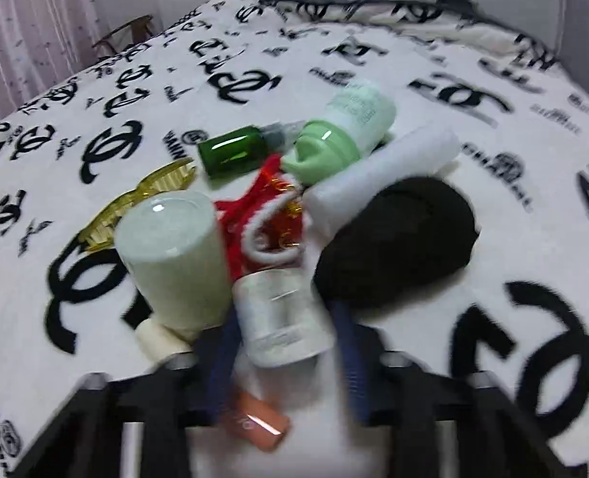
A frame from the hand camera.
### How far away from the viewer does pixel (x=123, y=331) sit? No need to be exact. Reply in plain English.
133 mm or so.

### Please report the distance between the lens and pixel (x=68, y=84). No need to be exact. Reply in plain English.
463 mm.

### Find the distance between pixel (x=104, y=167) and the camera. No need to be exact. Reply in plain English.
Depth: 258 mm.

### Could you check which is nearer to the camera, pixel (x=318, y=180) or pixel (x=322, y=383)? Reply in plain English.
Should be pixel (x=322, y=383).

